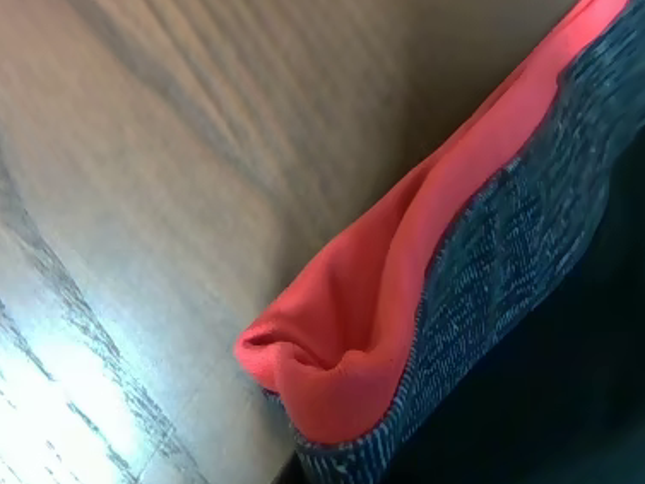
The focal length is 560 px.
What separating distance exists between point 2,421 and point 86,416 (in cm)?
2.4

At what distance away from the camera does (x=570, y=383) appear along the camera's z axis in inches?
7.01

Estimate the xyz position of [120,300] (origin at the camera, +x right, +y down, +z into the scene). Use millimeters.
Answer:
(-61, 18, 170)

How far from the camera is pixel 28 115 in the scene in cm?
16.9

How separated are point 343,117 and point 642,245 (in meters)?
0.110

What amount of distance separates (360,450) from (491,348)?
0.106 meters

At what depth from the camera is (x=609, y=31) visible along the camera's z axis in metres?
0.176

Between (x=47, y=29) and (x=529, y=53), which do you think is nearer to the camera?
(x=47, y=29)

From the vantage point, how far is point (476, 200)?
0.519 feet

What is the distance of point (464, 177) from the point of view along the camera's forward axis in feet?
0.512

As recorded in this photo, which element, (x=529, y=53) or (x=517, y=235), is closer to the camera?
(x=517, y=235)

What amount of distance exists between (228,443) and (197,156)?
9.0 centimetres

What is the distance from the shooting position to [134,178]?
0.172 m

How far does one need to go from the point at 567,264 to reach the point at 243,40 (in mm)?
126

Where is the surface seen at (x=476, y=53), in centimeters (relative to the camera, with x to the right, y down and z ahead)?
(5.3, -6.4, 18.9)

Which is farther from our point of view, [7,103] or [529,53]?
[529,53]

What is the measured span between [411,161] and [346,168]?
0.022 m

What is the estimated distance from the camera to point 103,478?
0.549 feet

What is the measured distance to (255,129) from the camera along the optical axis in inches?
7.00

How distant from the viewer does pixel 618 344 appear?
181 millimetres

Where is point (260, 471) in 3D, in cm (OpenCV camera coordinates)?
(-1.9, 7.2, 17.4)
